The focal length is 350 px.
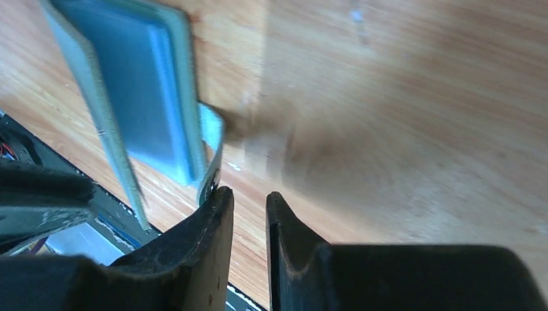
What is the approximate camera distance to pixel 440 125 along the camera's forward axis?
3.96 inches

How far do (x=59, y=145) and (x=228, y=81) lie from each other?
0.263m

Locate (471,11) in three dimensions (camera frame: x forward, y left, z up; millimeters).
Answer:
(81, -46, 33)

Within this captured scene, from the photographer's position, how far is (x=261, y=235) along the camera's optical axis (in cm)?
19.8

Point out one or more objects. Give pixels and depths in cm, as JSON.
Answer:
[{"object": "blue insert", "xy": [138, 83], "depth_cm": 15.9}]

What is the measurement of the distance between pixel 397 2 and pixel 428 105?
0.098ft

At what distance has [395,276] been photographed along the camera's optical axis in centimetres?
3.3

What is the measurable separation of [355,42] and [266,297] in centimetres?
20.1

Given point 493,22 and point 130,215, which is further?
point 130,215

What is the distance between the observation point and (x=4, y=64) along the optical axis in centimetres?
28.6

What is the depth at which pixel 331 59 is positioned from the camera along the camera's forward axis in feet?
0.354

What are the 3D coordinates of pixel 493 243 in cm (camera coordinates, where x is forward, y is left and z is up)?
(11.3, -7.1, -2.9)

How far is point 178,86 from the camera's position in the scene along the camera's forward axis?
150mm

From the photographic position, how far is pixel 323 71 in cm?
11.2

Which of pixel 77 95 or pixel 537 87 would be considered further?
pixel 77 95

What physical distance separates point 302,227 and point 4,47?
0.294 metres

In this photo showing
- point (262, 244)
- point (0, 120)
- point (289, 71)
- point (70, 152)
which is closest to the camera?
point (289, 71)

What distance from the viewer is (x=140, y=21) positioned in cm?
13.4
